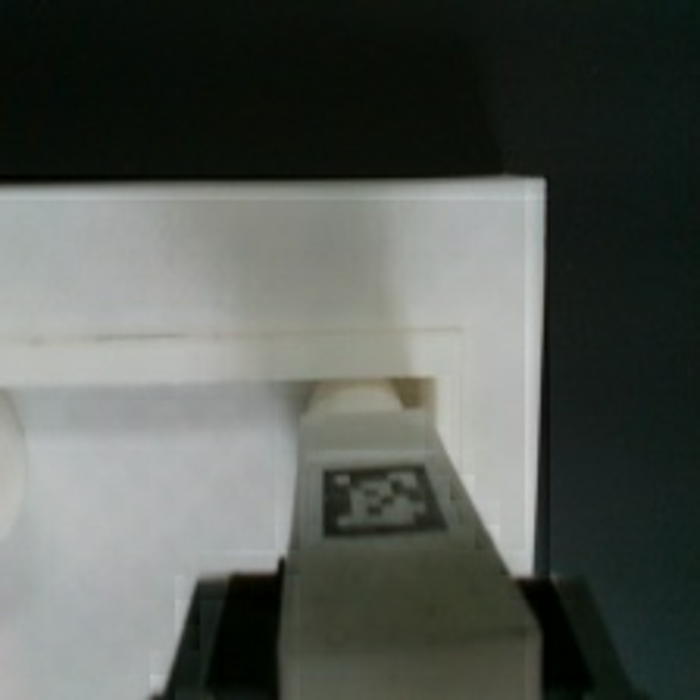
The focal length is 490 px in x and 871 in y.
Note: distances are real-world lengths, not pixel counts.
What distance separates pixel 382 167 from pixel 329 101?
0.061 ft

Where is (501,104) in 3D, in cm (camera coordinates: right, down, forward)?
(4.3, -3.9, 14.5)

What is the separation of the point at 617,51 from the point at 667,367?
58mm

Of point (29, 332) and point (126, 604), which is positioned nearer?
point (29, 332)

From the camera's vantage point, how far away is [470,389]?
0.124m

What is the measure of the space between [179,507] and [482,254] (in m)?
0.098

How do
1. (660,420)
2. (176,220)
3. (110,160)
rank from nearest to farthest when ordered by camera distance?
(176,220), (110,160), (660,420)

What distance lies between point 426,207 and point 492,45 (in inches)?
1.76

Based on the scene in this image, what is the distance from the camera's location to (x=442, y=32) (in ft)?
0.464

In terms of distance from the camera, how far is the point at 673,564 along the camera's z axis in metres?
0.166

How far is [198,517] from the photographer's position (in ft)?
0.493

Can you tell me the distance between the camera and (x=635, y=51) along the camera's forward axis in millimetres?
145

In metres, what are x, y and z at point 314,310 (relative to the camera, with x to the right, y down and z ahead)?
(-0.010, -0.005, 0.119)

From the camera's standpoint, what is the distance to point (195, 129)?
0.459ft

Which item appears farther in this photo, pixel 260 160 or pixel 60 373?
pixel 260 160

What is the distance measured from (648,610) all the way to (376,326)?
11.8 cm

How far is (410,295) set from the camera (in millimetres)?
120

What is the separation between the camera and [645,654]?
17.0 centimetres

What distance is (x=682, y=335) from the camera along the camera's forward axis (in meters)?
0.157

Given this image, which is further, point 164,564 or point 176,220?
point 164,564

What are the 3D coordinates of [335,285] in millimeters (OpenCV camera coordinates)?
(-5, -8, 119)

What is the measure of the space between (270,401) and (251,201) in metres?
0.043

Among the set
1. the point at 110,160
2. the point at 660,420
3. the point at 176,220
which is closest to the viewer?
the point at 176,220
